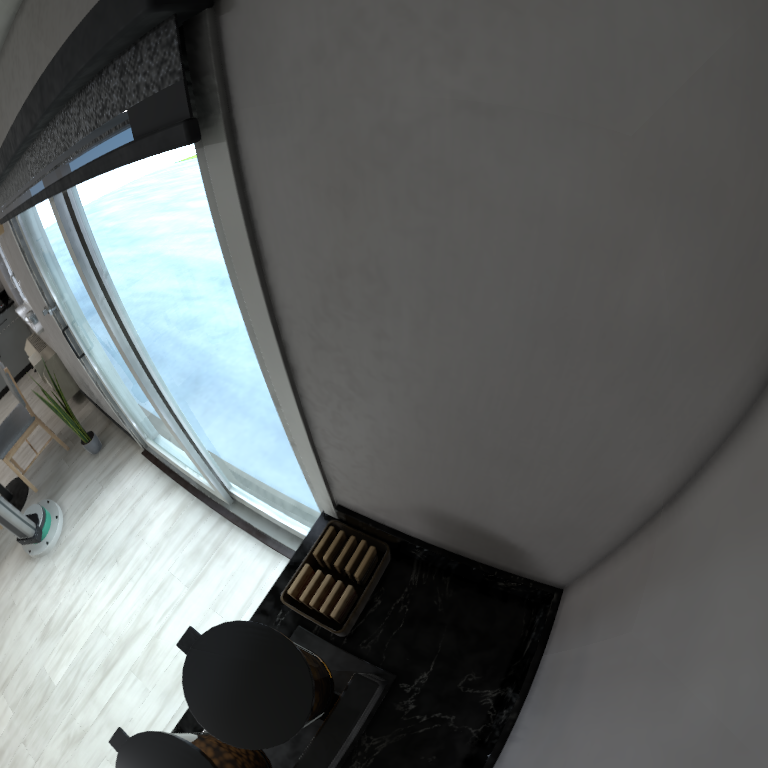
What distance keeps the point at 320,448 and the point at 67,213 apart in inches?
41.66

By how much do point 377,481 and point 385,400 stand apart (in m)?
0.246

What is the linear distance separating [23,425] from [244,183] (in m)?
3.014

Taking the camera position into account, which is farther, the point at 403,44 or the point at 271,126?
the point at 271,126

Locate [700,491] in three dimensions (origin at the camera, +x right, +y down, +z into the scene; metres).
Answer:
(0.363, 0.123, 0.297)

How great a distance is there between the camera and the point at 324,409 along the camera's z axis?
1.960 feet

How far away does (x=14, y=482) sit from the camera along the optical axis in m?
1.956

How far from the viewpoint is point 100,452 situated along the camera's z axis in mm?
2232

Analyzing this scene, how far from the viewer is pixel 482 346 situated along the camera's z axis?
0.367 metres

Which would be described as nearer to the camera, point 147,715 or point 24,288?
point 147,715

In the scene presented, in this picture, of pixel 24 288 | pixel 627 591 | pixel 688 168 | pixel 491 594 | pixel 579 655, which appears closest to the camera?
pixel 688 168

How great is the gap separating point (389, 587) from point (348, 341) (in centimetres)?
64.9

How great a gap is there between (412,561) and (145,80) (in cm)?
104.5

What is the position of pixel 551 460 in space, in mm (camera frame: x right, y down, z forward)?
(213, 97, 427)

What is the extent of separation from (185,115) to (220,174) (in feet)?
0.291

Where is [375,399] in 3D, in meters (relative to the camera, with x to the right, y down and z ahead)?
(-0.012, 0.022, 0.513)

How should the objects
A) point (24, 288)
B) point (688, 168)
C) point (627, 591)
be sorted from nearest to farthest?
point (688, 168) → point (627, 591) → point (24, 288)

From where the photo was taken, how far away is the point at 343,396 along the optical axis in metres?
0.546

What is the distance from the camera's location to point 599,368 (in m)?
0.313

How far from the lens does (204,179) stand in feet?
1.238

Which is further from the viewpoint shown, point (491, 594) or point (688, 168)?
point (491, 594)

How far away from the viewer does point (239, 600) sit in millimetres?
1541

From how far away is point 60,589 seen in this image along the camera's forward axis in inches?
56.19
